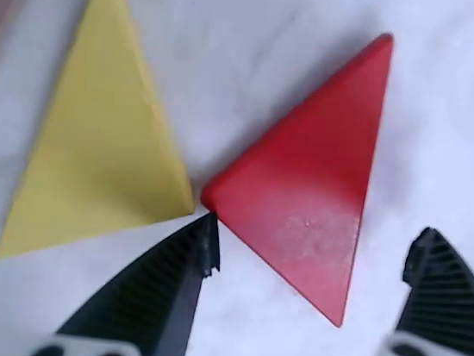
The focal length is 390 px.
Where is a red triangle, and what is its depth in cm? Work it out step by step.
Position in the image: (308, 192)
Opposite edges: (239, 156), (368, 181)
Size in pixels = √((368 - 239)² + (181 - 156)²) = 131 px
Physical size ≈ 3.8 cm
Depth = focal length · physical size / size in pixels = 390 · 3.8 / 131 = 11.3 cm
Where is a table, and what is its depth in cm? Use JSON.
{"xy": [437, 70], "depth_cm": 10.6}
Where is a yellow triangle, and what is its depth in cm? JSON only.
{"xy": [96, 148], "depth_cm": 11.1}
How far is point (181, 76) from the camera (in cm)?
10.7
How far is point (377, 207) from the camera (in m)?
0.124
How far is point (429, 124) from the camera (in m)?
0.113
